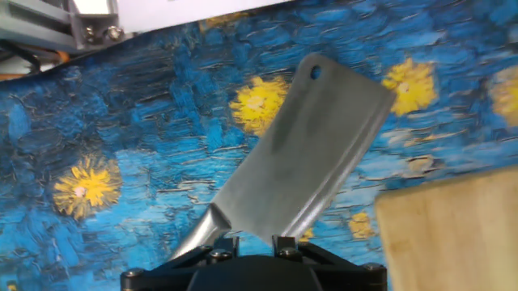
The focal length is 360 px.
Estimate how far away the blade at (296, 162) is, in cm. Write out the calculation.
Real size: about 16.4 cm
Endpoints: (252, 233), (355, 72)
Size in pixels = sqrt((355 - 252)^2 + (233 - 72)^2) = 191 px
Depth = focal length * real size / size in pixels = 360 * 16.4 / 191 = 30.9 cm
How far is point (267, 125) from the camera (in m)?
0.315
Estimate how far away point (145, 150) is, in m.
0.321
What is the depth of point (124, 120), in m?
0.320
